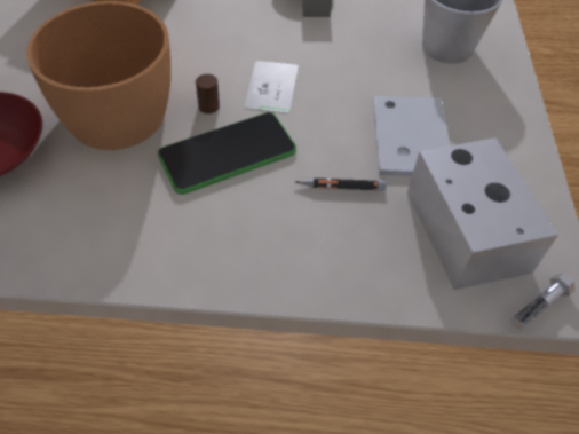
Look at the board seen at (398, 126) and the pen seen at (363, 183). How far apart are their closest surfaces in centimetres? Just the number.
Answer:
1.3
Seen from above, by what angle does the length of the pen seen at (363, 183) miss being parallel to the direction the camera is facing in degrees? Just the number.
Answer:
89
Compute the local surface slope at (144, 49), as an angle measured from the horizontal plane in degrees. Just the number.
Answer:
81
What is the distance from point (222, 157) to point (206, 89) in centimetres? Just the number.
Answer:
8.2
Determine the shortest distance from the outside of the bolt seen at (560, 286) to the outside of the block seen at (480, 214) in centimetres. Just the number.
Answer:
1.5
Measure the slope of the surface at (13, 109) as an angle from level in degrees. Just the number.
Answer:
48
